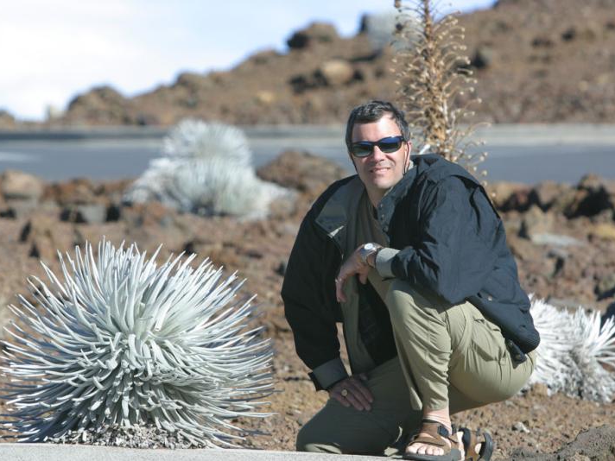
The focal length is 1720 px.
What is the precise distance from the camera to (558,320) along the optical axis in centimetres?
793

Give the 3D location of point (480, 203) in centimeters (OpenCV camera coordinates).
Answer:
(56, -9, 558)

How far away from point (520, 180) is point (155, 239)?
27.8 ft

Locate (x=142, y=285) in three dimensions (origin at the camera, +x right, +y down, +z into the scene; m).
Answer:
(-0.55, 0.18, 5.71)

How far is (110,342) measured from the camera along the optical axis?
5.59 m

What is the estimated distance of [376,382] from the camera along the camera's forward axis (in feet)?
19.5

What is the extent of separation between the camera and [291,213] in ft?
51.9

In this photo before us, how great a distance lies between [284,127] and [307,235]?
42.8m

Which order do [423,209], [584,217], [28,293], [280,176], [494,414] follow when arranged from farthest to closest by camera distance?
[280,176], [584,217], [28,293], [494,414], [423,209]

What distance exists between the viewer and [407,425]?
5902 millimetres

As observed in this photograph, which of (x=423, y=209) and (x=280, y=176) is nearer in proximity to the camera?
(x=423, y=209)

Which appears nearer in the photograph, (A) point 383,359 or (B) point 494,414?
(A) point 383,359

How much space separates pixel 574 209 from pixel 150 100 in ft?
170

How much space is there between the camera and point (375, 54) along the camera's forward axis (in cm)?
6290

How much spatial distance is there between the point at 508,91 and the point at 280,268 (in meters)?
38.7

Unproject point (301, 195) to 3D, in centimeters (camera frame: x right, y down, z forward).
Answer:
(-6, -35, 1739)

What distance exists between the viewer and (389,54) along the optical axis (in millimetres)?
59115

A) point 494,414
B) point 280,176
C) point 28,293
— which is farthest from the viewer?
point 280,176

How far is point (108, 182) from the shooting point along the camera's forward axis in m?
20.3

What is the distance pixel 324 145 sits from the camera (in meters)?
35.8

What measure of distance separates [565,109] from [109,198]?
30.4 meters

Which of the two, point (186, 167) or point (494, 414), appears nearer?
point (494, 414)

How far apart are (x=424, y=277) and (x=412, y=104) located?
9.67 feet
